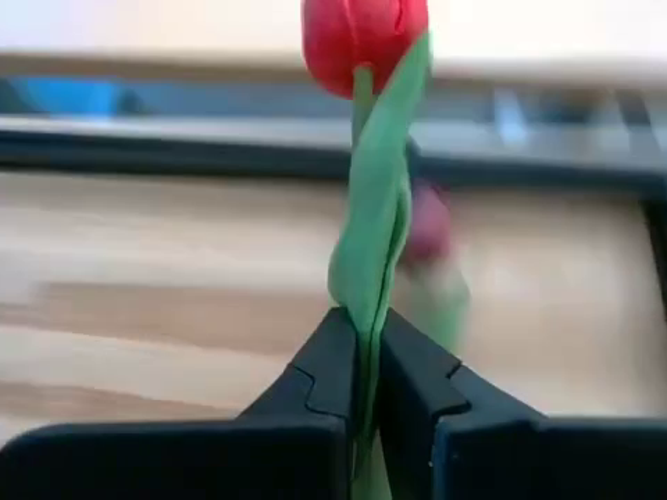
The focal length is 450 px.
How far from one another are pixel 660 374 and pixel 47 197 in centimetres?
36.2

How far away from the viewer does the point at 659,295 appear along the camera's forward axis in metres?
0.241

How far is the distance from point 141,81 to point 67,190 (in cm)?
11.4

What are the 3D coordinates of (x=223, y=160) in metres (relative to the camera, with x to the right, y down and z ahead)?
(-0.068, -0.055, 0.274)

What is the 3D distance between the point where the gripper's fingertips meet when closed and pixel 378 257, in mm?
23

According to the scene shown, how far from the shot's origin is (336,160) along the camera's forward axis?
27.1cm

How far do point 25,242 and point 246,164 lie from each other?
143mm

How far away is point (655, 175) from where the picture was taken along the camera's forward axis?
10.46 inches

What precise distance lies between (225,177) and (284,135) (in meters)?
0.049

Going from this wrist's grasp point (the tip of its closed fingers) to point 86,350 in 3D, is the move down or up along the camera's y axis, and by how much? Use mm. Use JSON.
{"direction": "down", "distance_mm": 36}

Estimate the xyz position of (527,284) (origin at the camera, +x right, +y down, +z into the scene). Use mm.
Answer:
(105, 18, 246)

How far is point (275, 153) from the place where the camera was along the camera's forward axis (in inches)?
10.89

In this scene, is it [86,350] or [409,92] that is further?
[86,350]

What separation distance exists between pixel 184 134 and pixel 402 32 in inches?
8.94

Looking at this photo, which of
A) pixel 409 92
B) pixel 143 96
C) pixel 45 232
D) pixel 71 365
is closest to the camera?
pixel 409 92

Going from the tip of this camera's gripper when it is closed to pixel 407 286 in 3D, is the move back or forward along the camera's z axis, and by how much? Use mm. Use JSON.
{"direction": "forward", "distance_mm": 134}

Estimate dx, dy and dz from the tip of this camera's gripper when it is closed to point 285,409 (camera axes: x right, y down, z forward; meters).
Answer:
(-0.015, 0.003, -0.049)

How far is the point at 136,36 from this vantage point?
13.88 inches

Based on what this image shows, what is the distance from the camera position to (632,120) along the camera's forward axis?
0.288 m

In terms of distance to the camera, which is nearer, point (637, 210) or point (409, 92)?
point (409, 92)

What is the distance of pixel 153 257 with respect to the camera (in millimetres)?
261

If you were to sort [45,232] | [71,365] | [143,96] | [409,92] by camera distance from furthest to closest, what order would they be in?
1. [143,96]
2. [45,232]
3. [71,365]
4. [409,92]

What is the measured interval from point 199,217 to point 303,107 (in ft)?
0.374

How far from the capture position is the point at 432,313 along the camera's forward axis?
237 millimetres

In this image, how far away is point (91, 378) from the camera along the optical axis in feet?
0.760

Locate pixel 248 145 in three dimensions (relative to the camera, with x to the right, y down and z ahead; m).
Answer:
(-0.054, -0.066, 0.282)
